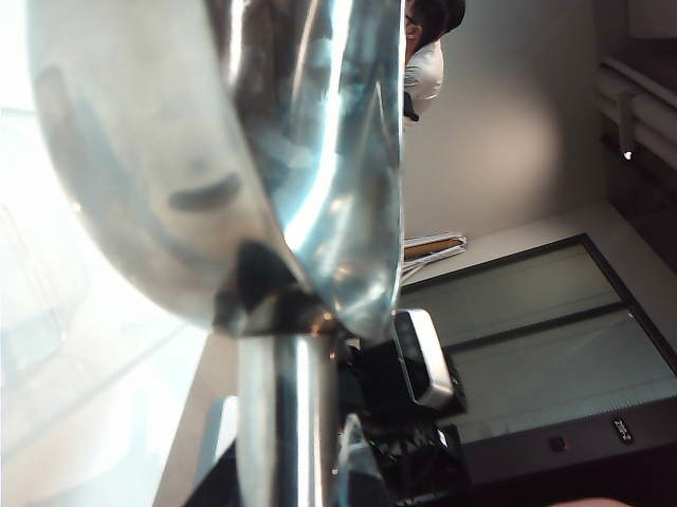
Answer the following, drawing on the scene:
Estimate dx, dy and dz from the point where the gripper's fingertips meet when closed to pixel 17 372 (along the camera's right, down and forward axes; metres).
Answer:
(-0.190, -0.011, 0.086)

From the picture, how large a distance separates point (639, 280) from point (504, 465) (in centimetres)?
191.6

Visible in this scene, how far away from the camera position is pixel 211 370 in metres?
0.531

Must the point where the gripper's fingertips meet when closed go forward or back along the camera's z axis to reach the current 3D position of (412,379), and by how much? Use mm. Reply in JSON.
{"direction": "forward", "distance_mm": 150}

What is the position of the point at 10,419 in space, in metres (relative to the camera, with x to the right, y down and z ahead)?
(-0.204, 0.100, 0.290)

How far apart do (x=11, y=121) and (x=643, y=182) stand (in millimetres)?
4471

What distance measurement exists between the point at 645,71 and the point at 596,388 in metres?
2.280

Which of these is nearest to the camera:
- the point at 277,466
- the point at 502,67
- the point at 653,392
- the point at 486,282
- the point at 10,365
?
the point at 277,466

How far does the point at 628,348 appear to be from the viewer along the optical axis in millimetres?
3478

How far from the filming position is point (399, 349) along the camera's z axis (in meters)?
0.379

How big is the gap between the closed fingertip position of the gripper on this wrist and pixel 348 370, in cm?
17.0

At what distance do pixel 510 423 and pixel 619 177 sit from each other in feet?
8.142

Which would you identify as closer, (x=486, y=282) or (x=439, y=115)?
(x=439, y=115)

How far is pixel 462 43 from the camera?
11.688 feet

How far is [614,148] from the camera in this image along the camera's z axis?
420.7cm

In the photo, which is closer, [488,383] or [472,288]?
[488,383]

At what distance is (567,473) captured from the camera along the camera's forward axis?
2943 mm

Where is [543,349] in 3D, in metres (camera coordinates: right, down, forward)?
(1.553, 0.737, 3.784)

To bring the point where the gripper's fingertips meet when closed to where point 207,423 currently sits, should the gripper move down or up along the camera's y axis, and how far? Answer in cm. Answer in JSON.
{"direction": "down", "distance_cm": 9.2}

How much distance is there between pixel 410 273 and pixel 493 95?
204.3cm

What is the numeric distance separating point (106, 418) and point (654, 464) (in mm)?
3412

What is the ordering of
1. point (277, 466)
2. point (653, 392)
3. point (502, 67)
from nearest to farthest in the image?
1. point (277, 466)
2. point (653, 392)
3. point (502, 67)

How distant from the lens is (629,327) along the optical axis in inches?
141.34

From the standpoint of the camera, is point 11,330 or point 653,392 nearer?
point 11,330

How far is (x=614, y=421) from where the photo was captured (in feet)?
9.891

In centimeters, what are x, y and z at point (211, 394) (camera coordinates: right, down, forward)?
(-14.7, 15.2, 52.4)

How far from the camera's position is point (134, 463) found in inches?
14.68
